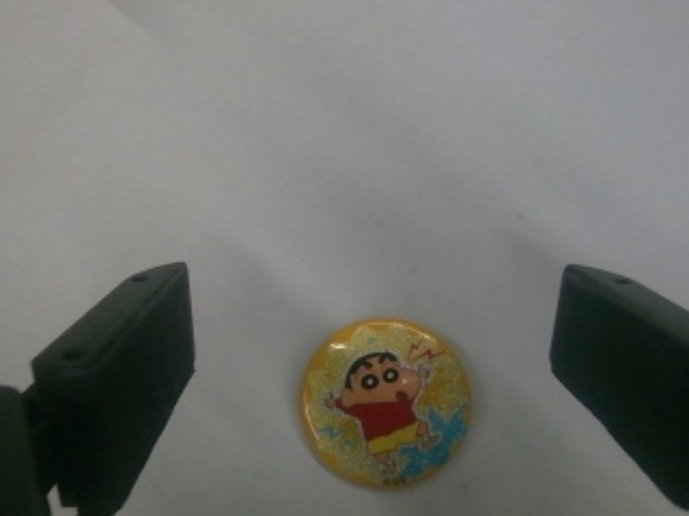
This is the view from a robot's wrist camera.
- depth of the round yellow cartoon badge located at <386, 400>: 12 cm.
- sensor-to-surface at <330, 461> distance: 12 cm.
- the surface at <621, 91> vs the surface at <332, 424> farther: The surface at <621, 91>.
- the surface at <166, 216> depth estimate: 14 cm.
- the surface at <491, 106> camera range: 15 cm.
- the surface at <638, 224> distance to camera: 14 cm.
- the surface at <283, 108> distance to camera: 14 cm.
